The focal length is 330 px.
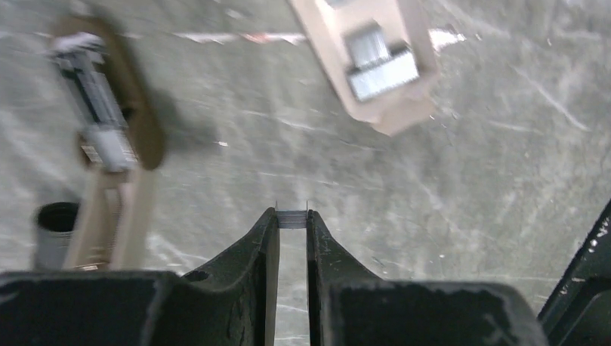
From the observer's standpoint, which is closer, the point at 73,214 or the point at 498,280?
the point at 73,214

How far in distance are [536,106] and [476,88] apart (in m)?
0.031

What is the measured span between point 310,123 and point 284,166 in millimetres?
27

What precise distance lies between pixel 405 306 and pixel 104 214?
5.51 inches

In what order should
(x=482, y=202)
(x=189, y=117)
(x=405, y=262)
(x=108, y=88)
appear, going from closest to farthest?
1. (x=108, y=88)
2. (x=189, y=117)
3. (x=482, y=202)
4. (x=405, y=262)

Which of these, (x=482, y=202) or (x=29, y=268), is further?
(x=29, y=268)

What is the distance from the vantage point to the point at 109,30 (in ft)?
0.437

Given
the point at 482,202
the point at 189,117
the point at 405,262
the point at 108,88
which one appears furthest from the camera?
the point at 405,262

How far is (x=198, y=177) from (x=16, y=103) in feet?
0.291

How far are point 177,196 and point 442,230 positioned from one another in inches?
5.96

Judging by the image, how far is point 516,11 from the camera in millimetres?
128

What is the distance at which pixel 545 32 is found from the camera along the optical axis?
0.131 metres

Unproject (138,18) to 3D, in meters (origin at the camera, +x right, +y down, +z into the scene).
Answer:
(-0.068, -0.063, 0.133)

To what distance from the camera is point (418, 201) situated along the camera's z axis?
177mm

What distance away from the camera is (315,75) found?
0.470 ft

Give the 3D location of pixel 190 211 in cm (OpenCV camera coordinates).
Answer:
(-6.5, 2.2, 18.4)

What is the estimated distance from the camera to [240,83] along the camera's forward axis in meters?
0.146

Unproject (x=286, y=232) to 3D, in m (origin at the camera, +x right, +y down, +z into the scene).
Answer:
(-0.011, 0.035, 0.191)

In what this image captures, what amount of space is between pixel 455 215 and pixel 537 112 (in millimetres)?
66

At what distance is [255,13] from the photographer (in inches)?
5.16

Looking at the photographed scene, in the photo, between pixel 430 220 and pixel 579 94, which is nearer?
pixel 579 94

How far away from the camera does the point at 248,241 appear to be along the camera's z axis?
0.102m

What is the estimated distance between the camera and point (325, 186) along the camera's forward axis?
17.3cm
